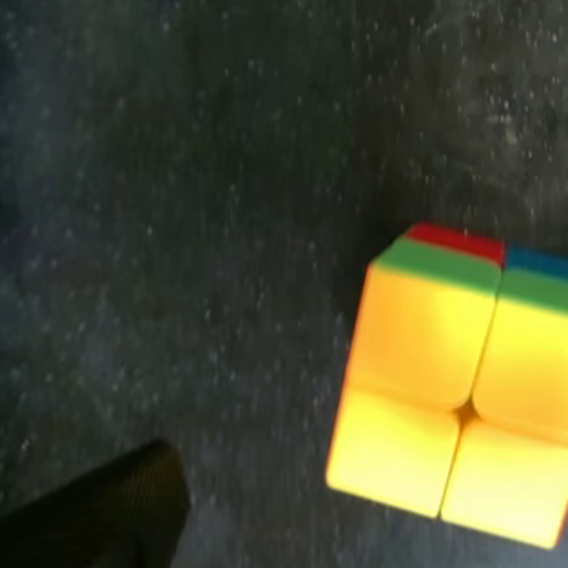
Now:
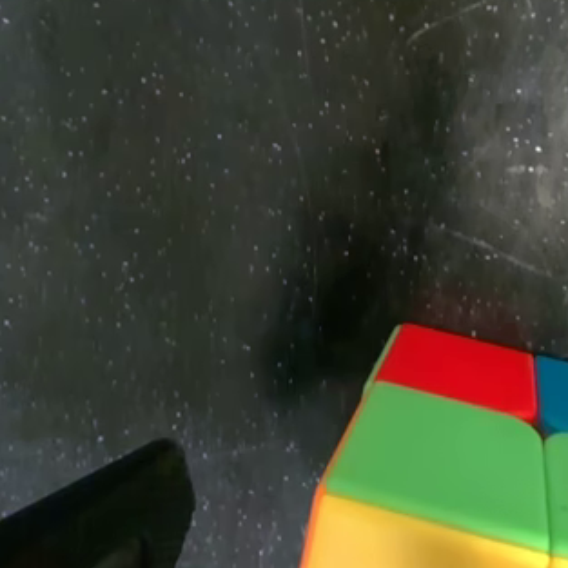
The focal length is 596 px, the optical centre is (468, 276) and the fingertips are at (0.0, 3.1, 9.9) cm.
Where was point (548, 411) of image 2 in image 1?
[510, 262]
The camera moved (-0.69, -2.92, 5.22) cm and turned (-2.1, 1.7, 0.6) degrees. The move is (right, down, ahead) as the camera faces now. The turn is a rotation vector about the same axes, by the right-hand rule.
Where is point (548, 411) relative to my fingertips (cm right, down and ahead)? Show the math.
Match in image 1: (510, 262)
Lens distortion: small
With the camera's turn undone = (510, 262) rotated by (2.1, -1.7, -0.6) degrees = (492, 240)
Parallax in y = 240 - 411 = -171 px
Pixels from centre = 240 - 276 = -36 px
Depth = (focal length × move down - pixels from centre × move ahead) / parallax = (596 × (-2.92) - (-36) × 5.22) / (-171) = (-1740.32 - (-187.92)) / (-171) = -1552.4 / (-171) = 9.1 cm
Right of the camera = (x - centre x) × depth / focal length = (548 - 468) × 9.1 / 596 = 1.2 cm
Down from the camera = (y - centre y) × depth / focal length = (411 - 276) × 9.1 / 596 = 2.1 cm
Offset = (right, down, depth) - fingertips = (1.2, 2.1, 9.1) - (0.0, 3.1, 9.9) = (1.2, -1.0, -0.8) cm
Between the fingers? maybe
